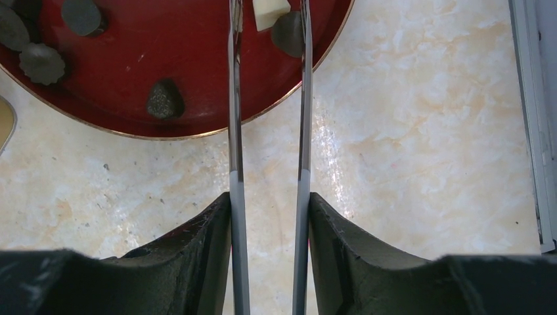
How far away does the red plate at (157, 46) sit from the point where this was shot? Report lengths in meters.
The camera sees the red plate at (157, 46) at a depth of 0.23 m.
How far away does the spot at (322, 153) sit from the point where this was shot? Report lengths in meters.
The camera sees the spot at (322, 153) at a depth of 0.26 m.
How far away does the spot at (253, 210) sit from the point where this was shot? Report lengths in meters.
The camera sees the spot at (253, 210) at a depth of 0.26 m.
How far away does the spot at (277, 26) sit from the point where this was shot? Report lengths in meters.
The camera sees the spot at (277, 26) at a depth of 0.21 m.
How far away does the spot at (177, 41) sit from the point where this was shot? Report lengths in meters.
The camera sees the spot at (177, 41) at a depth of 0.23 m.
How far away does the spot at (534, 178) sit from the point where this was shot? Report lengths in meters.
The camera sees the spot at (534, 178) at a depth of 0.27 m.
